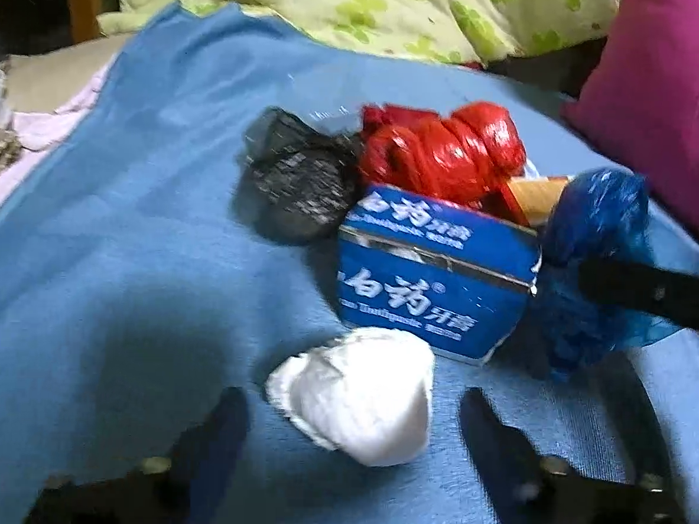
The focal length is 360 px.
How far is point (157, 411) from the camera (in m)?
0.148
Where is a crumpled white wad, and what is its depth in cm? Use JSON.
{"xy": [360, 396], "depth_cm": 12.7}
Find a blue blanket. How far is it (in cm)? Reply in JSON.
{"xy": [115, 260], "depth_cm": 19.7}
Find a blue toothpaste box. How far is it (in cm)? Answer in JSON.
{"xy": [434, 277], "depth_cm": 15.4}
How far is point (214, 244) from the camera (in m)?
0.215
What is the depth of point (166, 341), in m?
0.171
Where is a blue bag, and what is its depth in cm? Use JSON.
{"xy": [597, 224], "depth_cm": 11.4}
